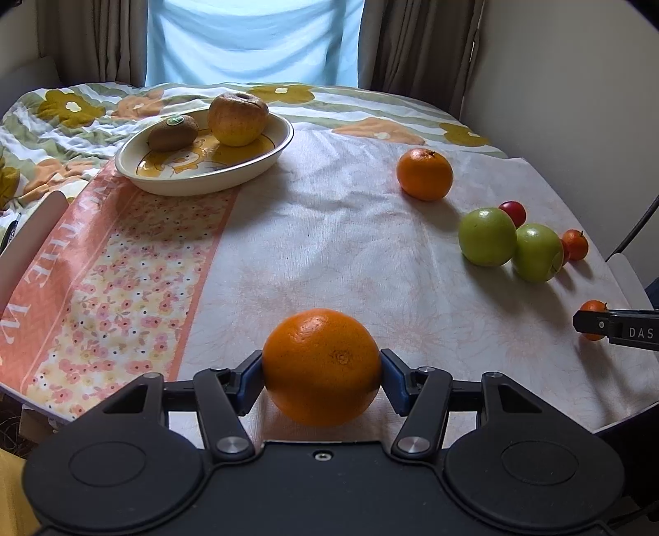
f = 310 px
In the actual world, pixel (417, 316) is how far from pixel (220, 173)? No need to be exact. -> 19cm
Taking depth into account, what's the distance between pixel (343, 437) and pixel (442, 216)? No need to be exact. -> 23cm
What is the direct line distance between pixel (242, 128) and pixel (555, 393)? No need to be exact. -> 38cm
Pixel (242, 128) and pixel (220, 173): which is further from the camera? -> pixel (242, 128)
